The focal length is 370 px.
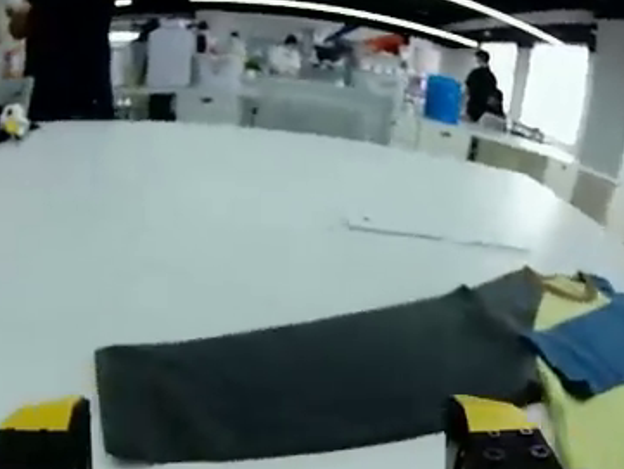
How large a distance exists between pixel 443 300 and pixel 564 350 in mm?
132

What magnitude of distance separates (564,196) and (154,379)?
140.81 inches

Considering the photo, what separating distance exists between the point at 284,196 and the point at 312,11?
625.0 cm

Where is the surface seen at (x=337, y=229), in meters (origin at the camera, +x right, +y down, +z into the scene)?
(0.031, -0.006, 0.440)

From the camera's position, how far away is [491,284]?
1.204 ft

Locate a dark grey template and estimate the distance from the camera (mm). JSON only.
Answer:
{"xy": [310, 383], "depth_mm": 216}

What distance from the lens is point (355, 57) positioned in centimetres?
577.3

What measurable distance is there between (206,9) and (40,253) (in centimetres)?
638.9

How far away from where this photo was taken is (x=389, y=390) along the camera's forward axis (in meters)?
0.218

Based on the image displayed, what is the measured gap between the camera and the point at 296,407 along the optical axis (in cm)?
19.7

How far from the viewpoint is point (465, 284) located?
365 millimetres

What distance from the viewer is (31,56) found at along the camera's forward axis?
0.946 m

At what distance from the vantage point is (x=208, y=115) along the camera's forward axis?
2231mm

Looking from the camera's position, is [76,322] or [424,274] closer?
[76,322]

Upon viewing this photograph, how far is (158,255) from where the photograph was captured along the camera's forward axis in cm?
32.6

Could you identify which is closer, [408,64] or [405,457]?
[405,457]

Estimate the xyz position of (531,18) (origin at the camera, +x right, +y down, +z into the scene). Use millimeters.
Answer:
(3493, -3297, 4164)

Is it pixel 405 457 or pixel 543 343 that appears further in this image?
pixel 543 343
